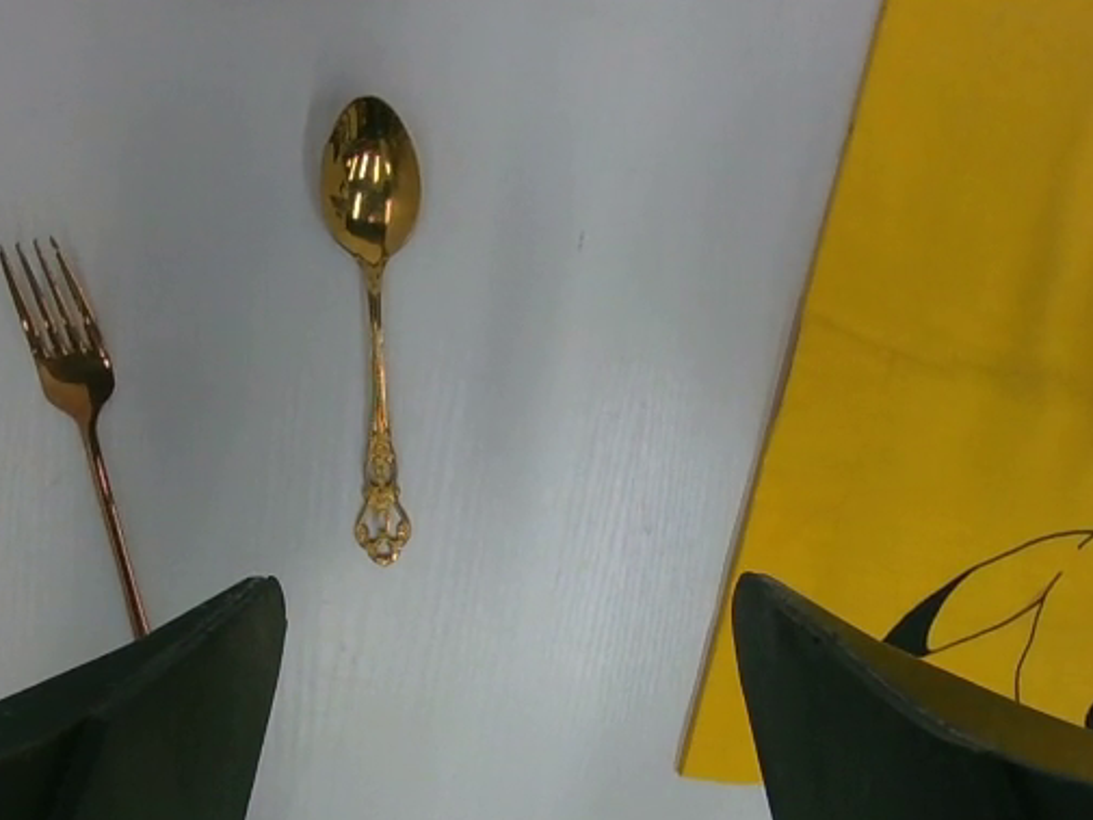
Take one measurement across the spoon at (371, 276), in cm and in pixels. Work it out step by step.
Actual span ≈ 16.2 cm
Edges: (371, 96), (371, 559)
Span in pixels = 559 - 96 = 463 px
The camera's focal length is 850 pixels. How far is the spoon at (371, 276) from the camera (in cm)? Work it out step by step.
Depth = focal length × actual span / span in pixels = 850 × 16.2 / 463 = 29.7 cm
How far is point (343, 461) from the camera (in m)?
0.315
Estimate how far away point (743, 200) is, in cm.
32.7
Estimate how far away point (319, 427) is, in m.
0.311
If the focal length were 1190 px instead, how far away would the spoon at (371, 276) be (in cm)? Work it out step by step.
Depth = focal length × actual span / span in pixels = 1190 × 16.2 / 463 = 41.6 cm
